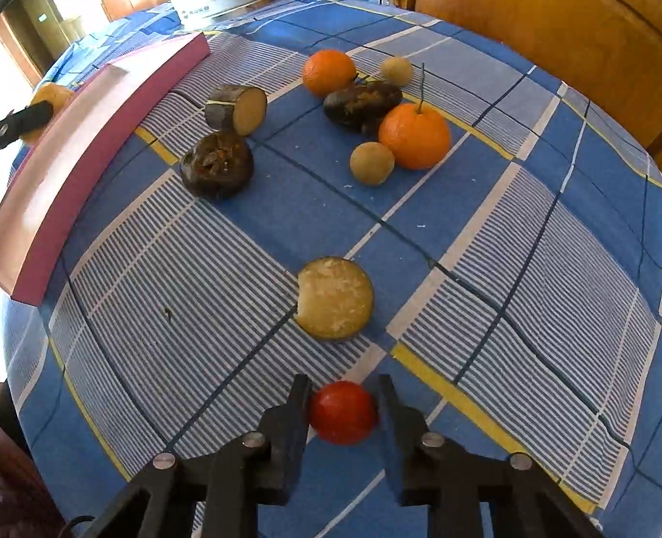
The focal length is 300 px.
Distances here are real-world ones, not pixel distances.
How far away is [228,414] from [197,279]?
0.231 feet

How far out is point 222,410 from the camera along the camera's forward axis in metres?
0.12

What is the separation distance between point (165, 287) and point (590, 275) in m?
0.25

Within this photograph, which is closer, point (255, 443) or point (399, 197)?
point (255, 443)

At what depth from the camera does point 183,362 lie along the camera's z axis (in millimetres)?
127

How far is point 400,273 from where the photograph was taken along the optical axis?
5.58 inches

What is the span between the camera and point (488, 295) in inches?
5.30

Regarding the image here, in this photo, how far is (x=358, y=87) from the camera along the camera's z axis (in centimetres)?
15.5

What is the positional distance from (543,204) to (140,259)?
253mm

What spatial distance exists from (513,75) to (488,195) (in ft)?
0.63

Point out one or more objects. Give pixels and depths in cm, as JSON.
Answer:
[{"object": "round pale cut fruit", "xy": [333, 305], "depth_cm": 11.1}, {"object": "small red fruit", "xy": [343, 413], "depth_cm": 10.1}]

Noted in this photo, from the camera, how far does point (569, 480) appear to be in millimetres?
91

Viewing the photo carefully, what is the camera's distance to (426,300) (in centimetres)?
13.6

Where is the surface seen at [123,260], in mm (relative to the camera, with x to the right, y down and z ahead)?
(-127, -9, 150)

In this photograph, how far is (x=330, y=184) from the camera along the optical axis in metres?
0.16

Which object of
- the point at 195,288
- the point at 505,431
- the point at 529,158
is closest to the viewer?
the point at 505,431

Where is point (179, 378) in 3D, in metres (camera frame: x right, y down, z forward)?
(-0.075, 0.051, 0.124)

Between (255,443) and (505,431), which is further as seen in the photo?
(505,431)
